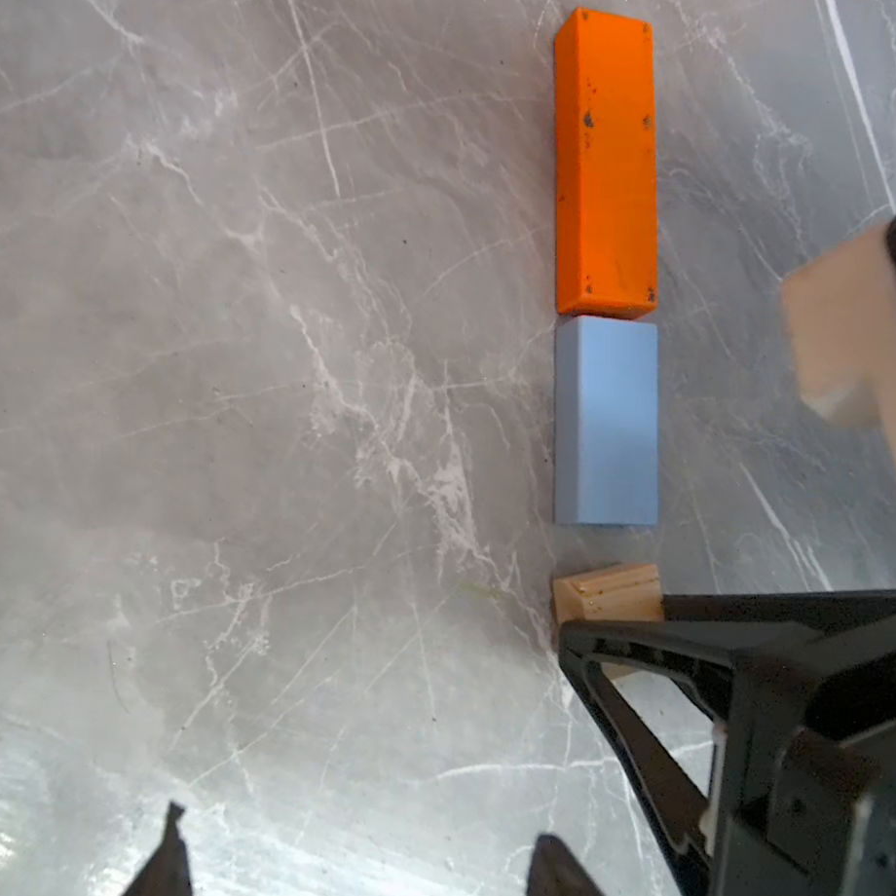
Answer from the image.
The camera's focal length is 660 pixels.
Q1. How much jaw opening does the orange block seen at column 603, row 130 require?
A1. 3.2 centimeters

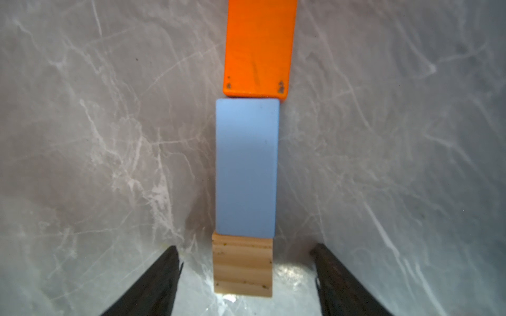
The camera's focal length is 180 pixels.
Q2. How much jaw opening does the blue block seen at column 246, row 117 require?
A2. 2.8 centimeters

